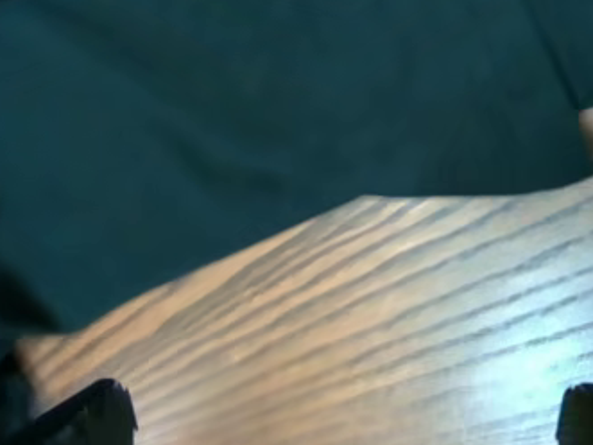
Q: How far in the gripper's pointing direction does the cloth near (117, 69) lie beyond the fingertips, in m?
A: 0.167m.
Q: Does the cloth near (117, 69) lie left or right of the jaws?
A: Left, I think.
